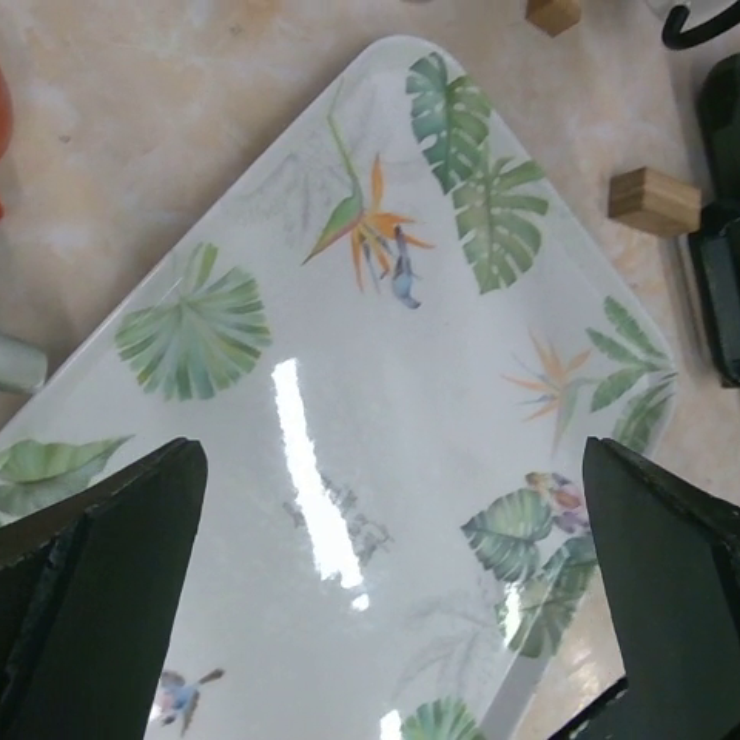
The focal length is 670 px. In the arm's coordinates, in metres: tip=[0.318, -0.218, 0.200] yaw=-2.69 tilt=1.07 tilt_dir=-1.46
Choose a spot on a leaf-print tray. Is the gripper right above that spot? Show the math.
Leaf-print tray: at (387, 332)
Where the gripper would land: (187, 448)
Error right in the image ≈ 0.102 m
Error up in the image ≈ 0.062 m
Image right, in the arm's axes = (cos(yaw), sin(yaw)) = (cos(-2.69), sin(-2.69)) = (-0.900, -0.436)
Image up, in the arm's axes = (-sin(yaw), cos(yaw)) = (0.436, -0.900)
Move = error right * image right + error up * image up = 0.102 * (-0.900, -0.436) + 0.062 * (0.436, -0.900) = (-0.065, -0.100) m
Goal = tip + move = (0.318, -0.218) + (-0.065, -0.100) = (0.253, -0.318) m
Length of the move = sqrt((-0.065)^2 + (-0.100)^2) = 0.119 m
Lined up (within 0.02 m)? 0.119 >= 0.02, so no
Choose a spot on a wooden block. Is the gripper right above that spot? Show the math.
Wooden block: at (655, 204)
Where the gripper would land: (187, 448)
Error right in the image ≈ 0.291 m
Error up in the image ≈ 0.159 m
Image right, in the arm's axes = (cos(yaw), sin(yaw)) = (cos(-2.69), sin(-2.69)) = (-0.900, -0.436)
Image up, in the arm's axes = (-sin(yaw), cos(yaw)) = (0.436, -0.900)
Move = error right * image right + error up * image up = 0.291 * (-0.900, -0.436) + 0.159 * (0.436, -0.900) = (-0.193, -0.270) m
Goal = tip + move = (0.318, -0.218) + (-0.193, -0.270) = (0.125, -0.488) m
Length of the move = sqrt((-0.193)^2 + (-0.270)^2) = 0.332 m
Lined up (within 0.02 m)? 0.332 >= 0.02, so no
